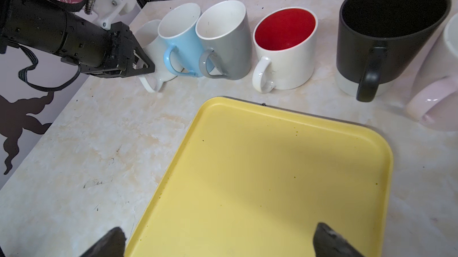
Weighing the white mug seen at (284,33) against the pale mug seen at (152,43), the one closer to the hand is the white mug.
From the hand's current position, the light blue mug seen at (177,25) is to the left.
Getting the TCP in line with the black mug seen at (390,14) takes 8.2 inches to the right and 3.7 inches up.
Relative to the gripper, the yellow tray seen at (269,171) is on the right.
